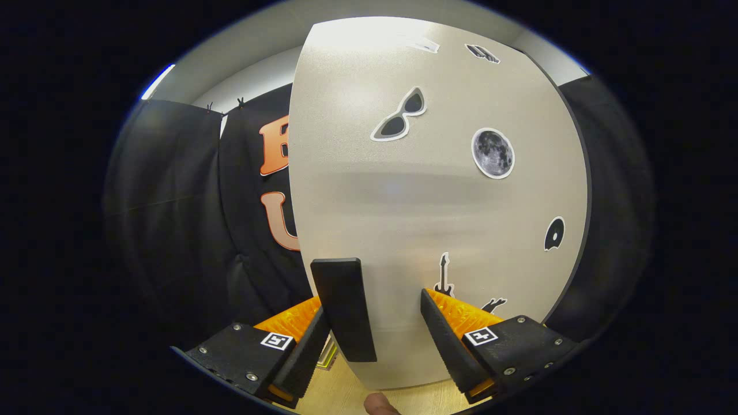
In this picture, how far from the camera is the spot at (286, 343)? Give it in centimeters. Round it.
6 cm.
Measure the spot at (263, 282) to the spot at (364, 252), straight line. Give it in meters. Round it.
0.94 m.
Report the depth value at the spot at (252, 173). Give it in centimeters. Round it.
75 cm.
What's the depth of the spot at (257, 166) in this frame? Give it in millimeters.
748 mm.
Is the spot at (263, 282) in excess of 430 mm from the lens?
Yes.
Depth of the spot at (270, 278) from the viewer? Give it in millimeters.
808 mm.
